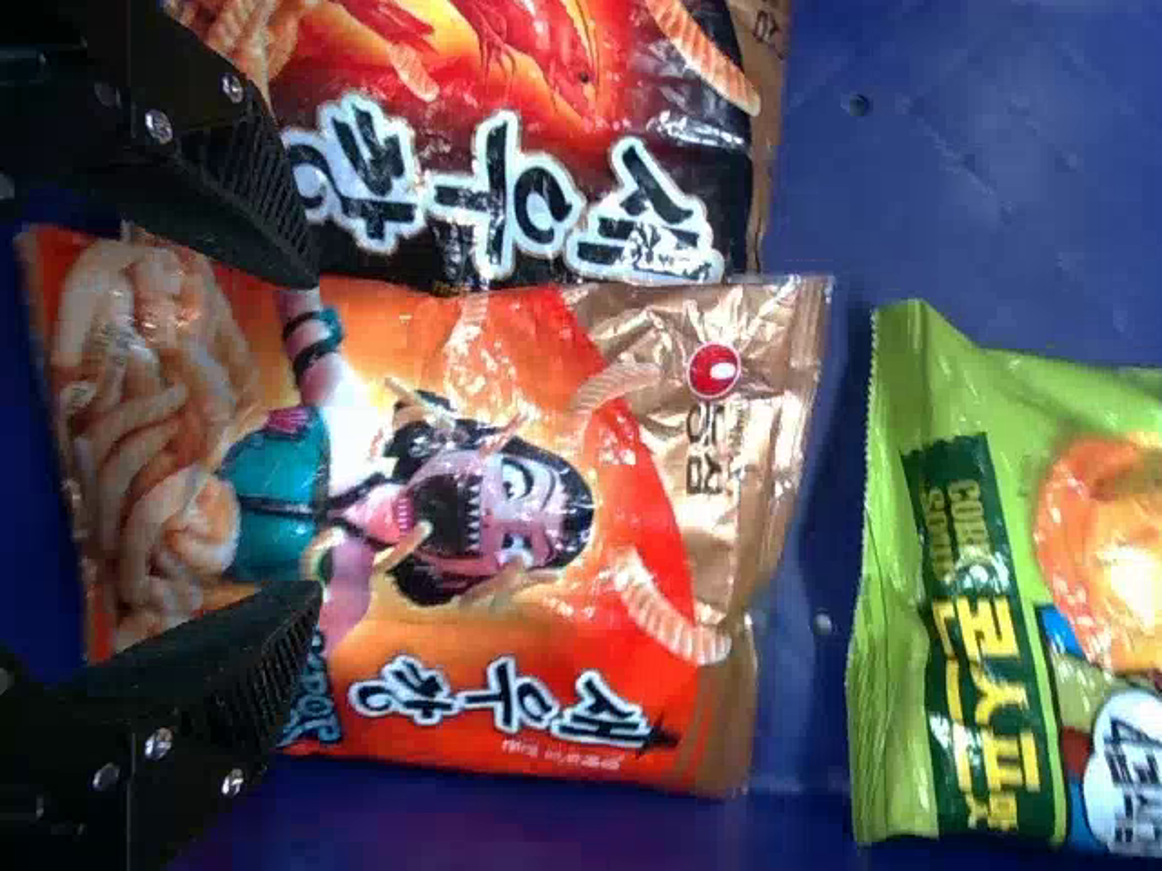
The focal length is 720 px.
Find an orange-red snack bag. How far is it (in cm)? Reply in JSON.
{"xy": [534, 485], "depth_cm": 19.5}
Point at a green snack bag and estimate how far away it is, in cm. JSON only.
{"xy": [1006, 663], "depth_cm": 19.6}
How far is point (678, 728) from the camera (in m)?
0.219
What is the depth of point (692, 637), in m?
0.208
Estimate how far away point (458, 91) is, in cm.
20.6
